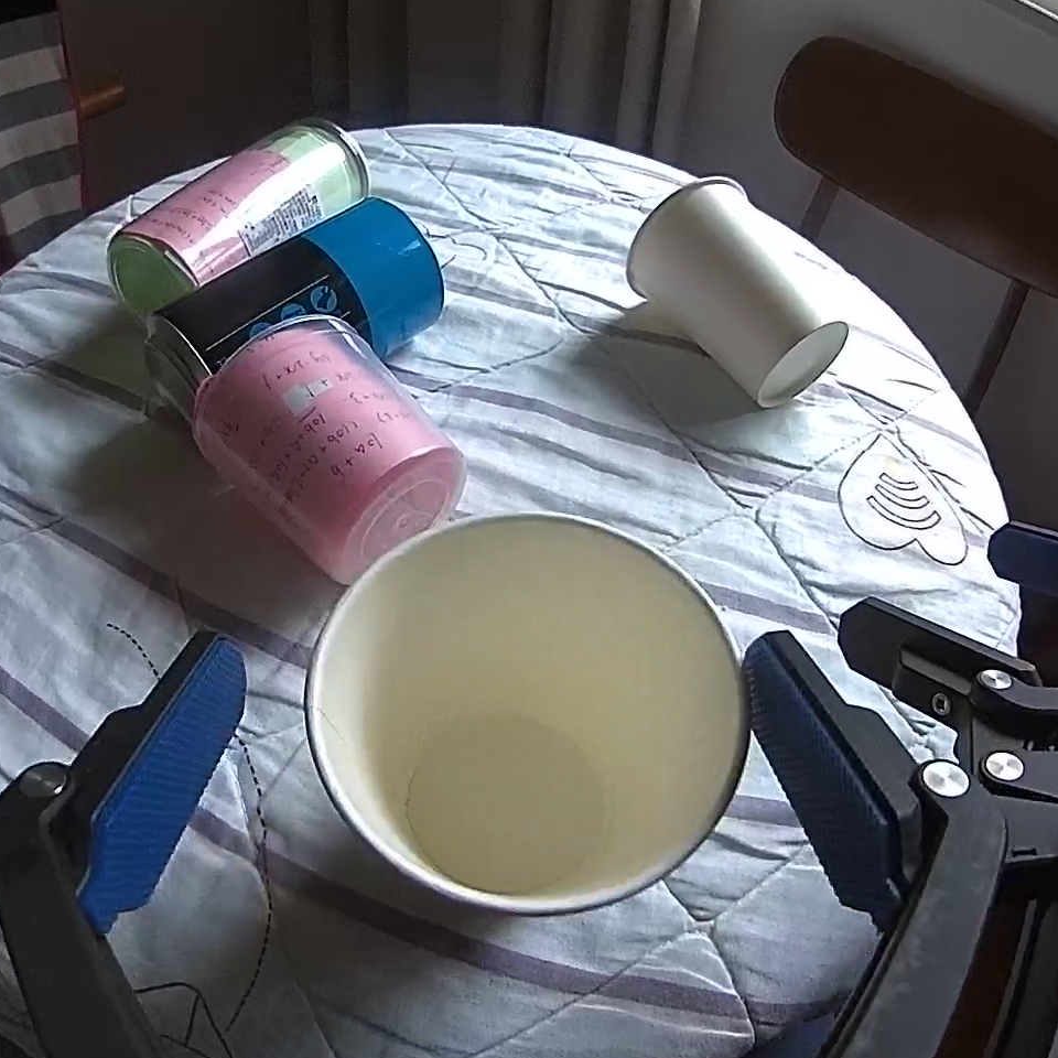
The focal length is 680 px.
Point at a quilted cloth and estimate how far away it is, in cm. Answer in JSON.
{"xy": [53, 539], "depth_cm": 21.3}
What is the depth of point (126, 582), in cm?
20.4
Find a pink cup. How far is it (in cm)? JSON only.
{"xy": [304, 419], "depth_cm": 18.8}
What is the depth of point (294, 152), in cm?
30.0
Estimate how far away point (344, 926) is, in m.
0.14
